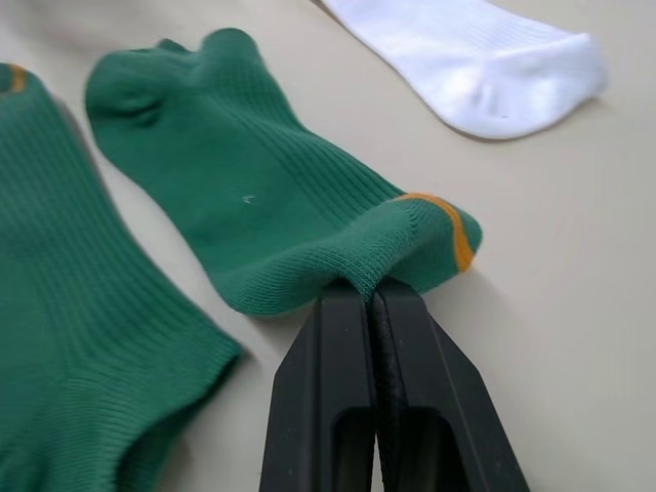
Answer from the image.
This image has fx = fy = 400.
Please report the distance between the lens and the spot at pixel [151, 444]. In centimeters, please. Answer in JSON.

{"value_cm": 12.0}

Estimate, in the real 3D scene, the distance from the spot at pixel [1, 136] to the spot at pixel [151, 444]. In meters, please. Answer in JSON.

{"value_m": 0.146}

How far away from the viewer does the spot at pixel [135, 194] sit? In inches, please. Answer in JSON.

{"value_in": 6.5}

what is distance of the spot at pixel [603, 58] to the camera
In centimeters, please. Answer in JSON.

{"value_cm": 20.8}

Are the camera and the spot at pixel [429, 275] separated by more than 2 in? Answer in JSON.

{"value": true}

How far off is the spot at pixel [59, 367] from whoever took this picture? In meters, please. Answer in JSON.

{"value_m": 0.126}

